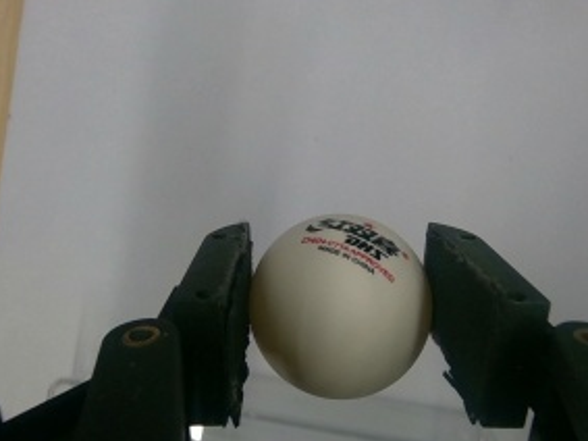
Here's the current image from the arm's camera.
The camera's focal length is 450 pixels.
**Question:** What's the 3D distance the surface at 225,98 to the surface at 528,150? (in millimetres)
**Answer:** 204

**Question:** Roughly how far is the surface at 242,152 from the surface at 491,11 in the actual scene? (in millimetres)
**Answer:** 186

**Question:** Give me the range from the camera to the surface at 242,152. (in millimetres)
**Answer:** 316

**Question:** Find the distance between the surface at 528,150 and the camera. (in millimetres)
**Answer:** 282

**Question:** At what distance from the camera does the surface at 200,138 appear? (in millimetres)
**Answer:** 322

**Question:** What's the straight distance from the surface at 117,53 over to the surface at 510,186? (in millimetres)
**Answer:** 291

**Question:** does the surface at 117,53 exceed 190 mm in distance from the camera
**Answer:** Yes.

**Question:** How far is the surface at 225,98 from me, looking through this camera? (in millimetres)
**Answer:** 319

